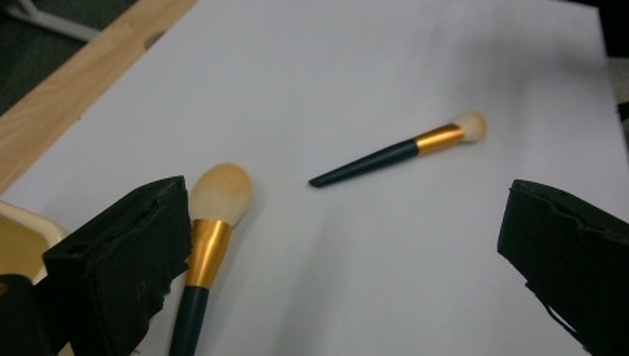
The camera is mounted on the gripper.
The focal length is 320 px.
Could you estimate how far the brush at (211, 223) is from the camera? 8.9 in
Could you estimate how far point (205, 73) is from the camera? 13.5 in
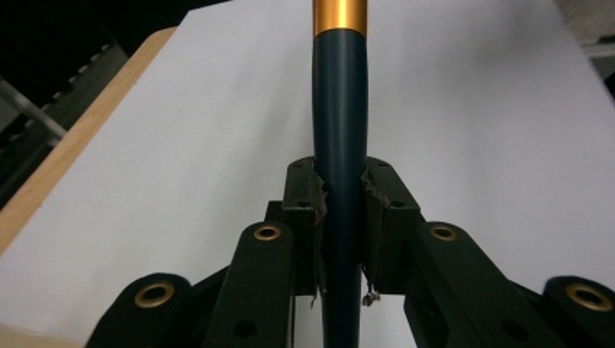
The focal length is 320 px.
Could you estimate how far the makeup brush at (341, 109) is from the camera? 3.6 in
Could you estimate how far point (567, 186) is from the camera? 7.6 in
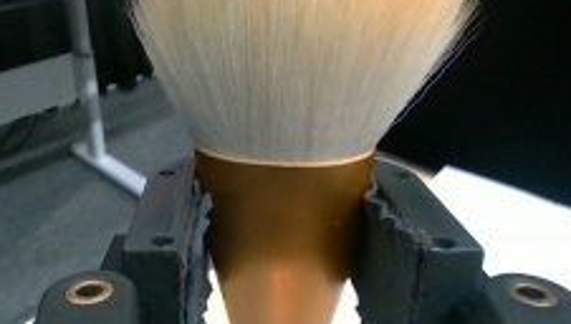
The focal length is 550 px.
Could you estimate how far point (117, 36) is from the camera? 92.1 in
Could you estimate how far point (69, 107) is from the camera? 89.9 in
